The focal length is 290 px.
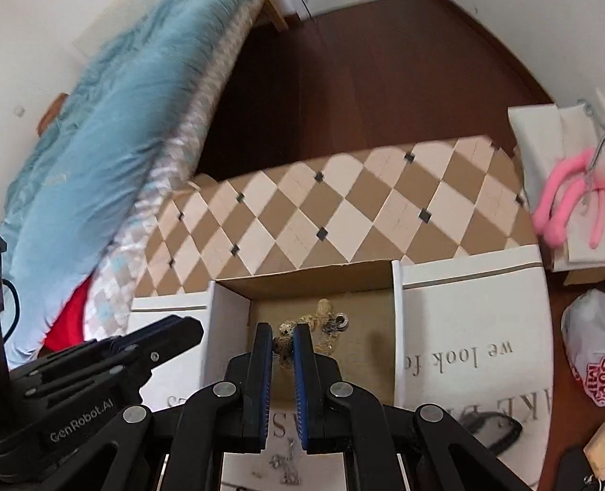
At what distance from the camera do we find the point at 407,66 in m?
1.06

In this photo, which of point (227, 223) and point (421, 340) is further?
point (227, 223)

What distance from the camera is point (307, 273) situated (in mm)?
258

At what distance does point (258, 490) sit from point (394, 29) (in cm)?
184.8

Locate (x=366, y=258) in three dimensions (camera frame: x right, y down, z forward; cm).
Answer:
(6.8, 1.3, 30.9)

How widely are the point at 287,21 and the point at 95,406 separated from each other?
2304 mm

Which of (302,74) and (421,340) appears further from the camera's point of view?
(302,74)

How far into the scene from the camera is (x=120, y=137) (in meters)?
0.45

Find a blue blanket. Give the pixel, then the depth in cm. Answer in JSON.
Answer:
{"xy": [118, 125], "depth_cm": 45.2}

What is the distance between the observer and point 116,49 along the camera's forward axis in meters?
1.23

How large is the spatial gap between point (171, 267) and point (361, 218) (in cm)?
28.9

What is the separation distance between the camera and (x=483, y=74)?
35.31 inches

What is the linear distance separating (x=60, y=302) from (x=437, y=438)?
0.58m

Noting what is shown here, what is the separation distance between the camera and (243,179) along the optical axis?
434 mm

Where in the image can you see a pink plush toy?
[592,168]

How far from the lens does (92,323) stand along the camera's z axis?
1.308 ft

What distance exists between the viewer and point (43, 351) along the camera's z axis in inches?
16.07

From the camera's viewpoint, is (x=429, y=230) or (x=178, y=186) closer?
(x=429, y=230)

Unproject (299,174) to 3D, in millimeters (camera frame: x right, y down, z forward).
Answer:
(-3, -96, 392)

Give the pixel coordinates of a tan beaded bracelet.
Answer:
(284, 343)

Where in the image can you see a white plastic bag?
[602,352]
